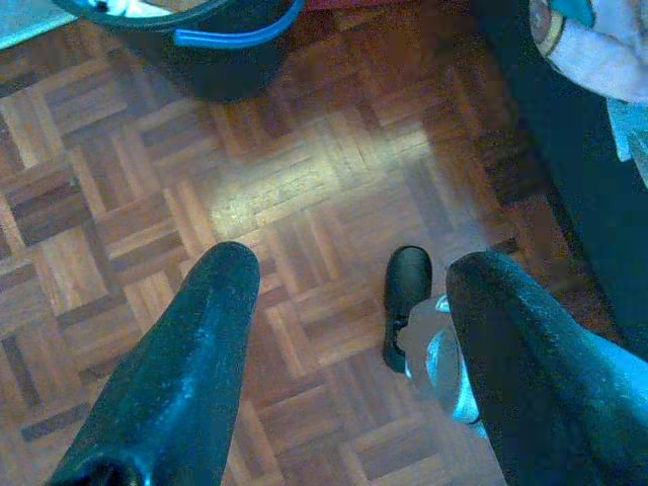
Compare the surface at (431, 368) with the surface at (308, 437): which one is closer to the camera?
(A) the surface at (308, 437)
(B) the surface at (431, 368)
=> (B)
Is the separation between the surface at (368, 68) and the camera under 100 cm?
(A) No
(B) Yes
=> (B)
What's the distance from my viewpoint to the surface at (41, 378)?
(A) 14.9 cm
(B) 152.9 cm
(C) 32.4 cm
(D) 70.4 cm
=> (D)
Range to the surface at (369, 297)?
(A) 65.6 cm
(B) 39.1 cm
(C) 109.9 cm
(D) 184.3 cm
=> (A)
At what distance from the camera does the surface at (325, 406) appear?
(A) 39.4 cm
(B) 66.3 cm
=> (B)
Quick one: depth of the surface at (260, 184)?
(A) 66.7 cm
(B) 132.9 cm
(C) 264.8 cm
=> (A)
